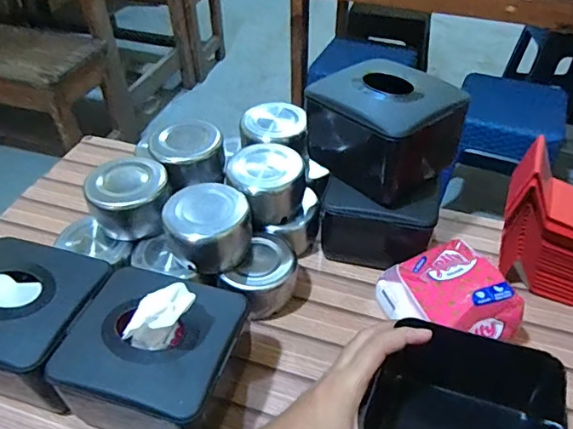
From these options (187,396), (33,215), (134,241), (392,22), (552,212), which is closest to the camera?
(187,396)

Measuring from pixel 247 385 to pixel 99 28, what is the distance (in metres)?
1.499

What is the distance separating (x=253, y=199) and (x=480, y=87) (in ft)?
3.386

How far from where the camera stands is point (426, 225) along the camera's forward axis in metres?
0.469

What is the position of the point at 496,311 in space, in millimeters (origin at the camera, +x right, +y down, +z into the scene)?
(186, 86, 420)

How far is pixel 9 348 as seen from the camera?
0.365 metres

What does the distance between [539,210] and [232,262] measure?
288mm

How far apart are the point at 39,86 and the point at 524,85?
1.379 meters

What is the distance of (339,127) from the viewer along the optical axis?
0.554 m

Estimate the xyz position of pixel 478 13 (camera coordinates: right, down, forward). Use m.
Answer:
(0.507, -0.531, 1.298)

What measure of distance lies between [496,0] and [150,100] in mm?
1366

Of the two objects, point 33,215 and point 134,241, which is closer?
point 134,241

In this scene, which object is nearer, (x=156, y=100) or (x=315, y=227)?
(x=315, y=227)

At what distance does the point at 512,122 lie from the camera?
48.49 inches

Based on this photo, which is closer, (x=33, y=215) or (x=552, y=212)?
(x=552, y=212)

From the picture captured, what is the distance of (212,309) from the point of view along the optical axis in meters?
0.390

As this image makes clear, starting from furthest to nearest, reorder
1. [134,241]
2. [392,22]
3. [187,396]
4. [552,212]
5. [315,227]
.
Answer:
[392,22]
[315,227]
[134,241]
[552,212]
[187,396]

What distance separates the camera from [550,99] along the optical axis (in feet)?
3.971

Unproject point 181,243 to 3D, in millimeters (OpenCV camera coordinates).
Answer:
(-98, 28, 459)

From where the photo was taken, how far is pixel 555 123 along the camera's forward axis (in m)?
1.201

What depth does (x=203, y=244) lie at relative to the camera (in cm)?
45.1

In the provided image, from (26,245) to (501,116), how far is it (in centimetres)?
116.7

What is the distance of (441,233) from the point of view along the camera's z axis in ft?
1.898
